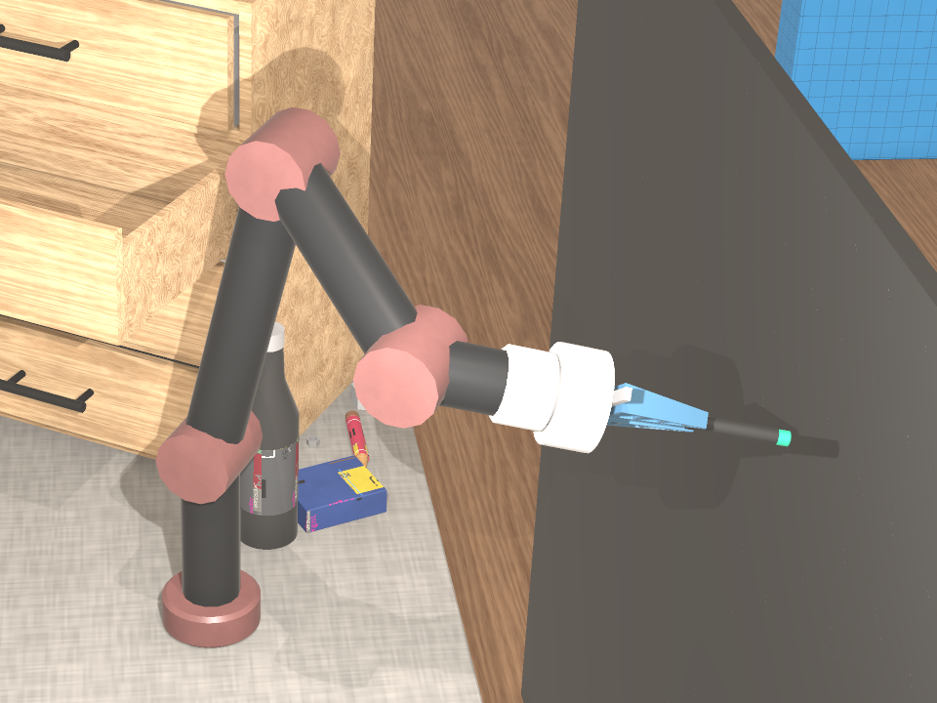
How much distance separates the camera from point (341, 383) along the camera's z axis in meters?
2.299

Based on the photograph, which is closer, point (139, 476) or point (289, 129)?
point (289, 129)

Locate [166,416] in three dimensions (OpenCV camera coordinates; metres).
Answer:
(-0.308, 0.066, 2.120)

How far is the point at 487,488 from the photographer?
3799mm

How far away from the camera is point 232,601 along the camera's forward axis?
1904 mm

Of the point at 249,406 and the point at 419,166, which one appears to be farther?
the point at 419,166

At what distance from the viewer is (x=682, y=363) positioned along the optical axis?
2.267 metres

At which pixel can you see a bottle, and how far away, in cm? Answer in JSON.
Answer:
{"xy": [273, 460], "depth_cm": 198.9}

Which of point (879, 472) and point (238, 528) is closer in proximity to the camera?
point (879, 472)

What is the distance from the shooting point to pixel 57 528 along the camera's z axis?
2051 millimetres

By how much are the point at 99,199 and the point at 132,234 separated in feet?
0.904

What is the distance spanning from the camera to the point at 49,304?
184.4 centimetres

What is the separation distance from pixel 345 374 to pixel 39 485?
0.371 meters

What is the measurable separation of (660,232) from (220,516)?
717mm

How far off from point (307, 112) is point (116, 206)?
44.3 centimetres

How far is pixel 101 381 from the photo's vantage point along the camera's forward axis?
6.999 ft

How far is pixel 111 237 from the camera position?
5.850 ft

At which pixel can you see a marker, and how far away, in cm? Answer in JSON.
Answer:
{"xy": [356, 436], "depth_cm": 219.9}

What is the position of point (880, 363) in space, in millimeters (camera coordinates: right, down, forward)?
(331, 10, 1670)
